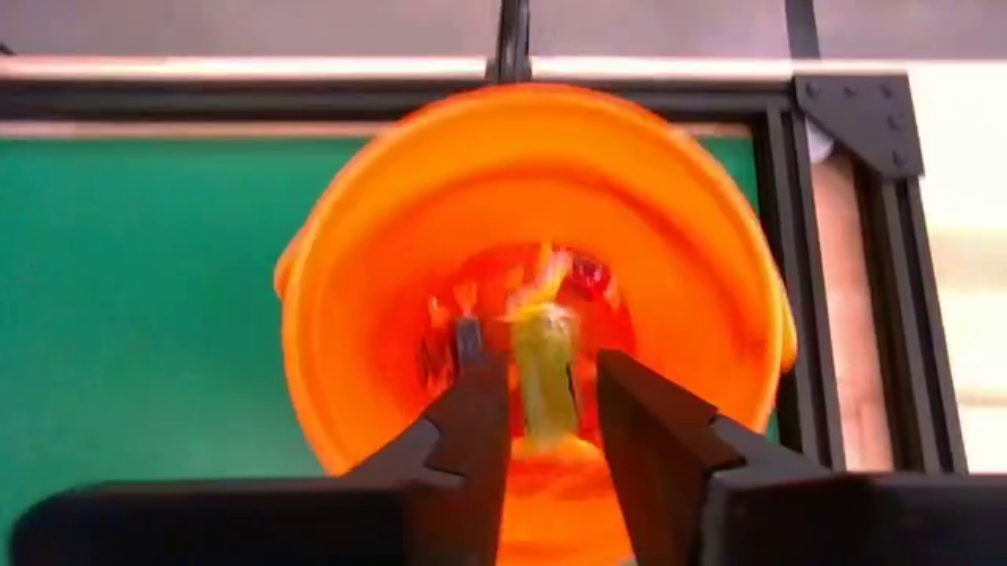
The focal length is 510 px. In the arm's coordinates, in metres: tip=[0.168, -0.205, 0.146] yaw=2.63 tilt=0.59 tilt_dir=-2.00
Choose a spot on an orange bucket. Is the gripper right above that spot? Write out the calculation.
Orange bucket: pixel (526, 164)
Where the gripper would land: (551, 389)
Offset right in the image ≈ -0.009 m
Offset up in the image ≈ 0.077 m
Image right, in the arm's axes = (cos(yaw), sin(yaw)) = (cos(2.63), sin(2.63)) = (-0.872, 0.490)
Image up, in the arm's axes = (-sin(yaw), cos(yaw)) = (-0.490, -0.872)
Move = offset right × image right + offset up × image up = -0.009 × (-0.872, 0.490) + 0.077 × (-0.490, -0.872) = (-0.030, -0.072) m
New position = tip + move = (0.168, -0.205) + (-0.030, -0.072) = (0.138, -0.277) m
Distance to move = √((-0.030)² + (-0.072)²) = 0.078 m
Lined up (within 0.02 m)? 0.078 ≥ 0.02, so no
